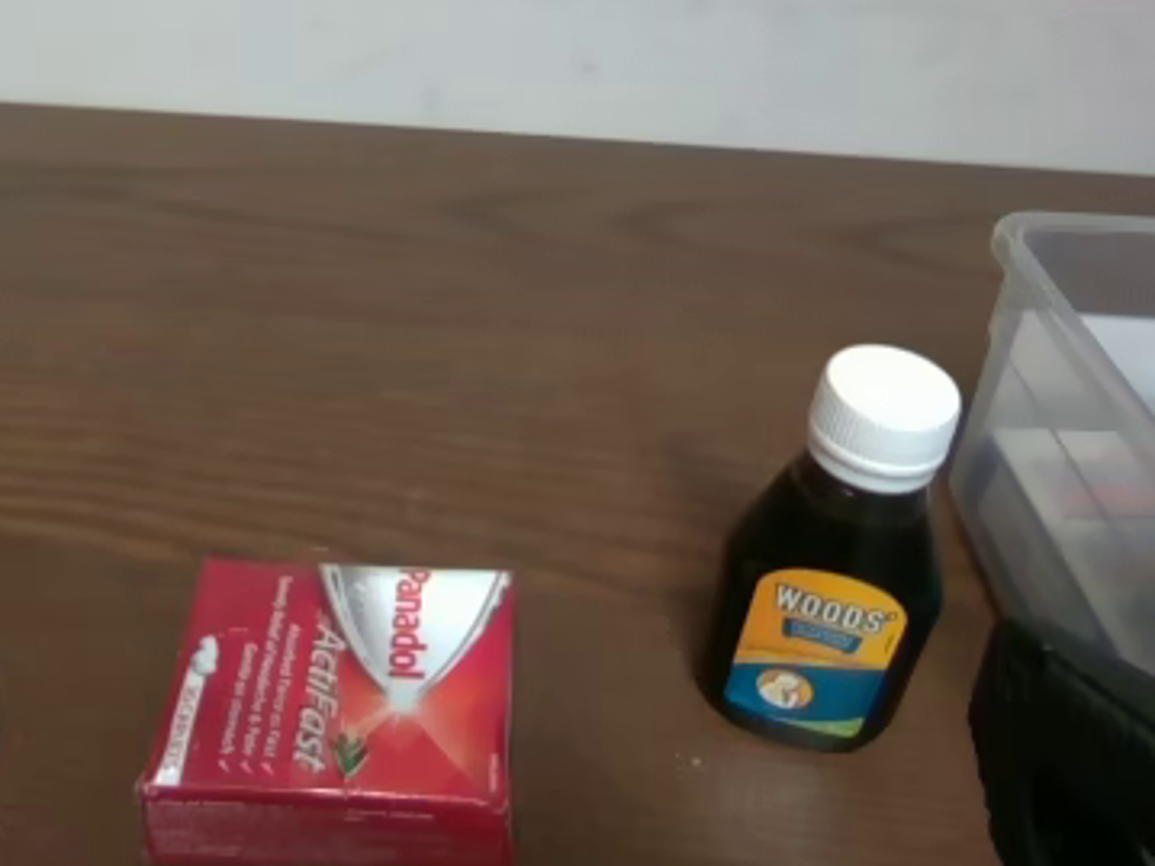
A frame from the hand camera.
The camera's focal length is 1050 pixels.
Question: Does the right half of the photo contain more or less of the white cap at pixel 886,416 than the left half?
Options: less | more
Answer: more

Question: If the hand sits mid-frame, which side of it, left or right, has less room to spare because of the red Panadol box at pixel 336,713?
Options: left | right
Answer: left

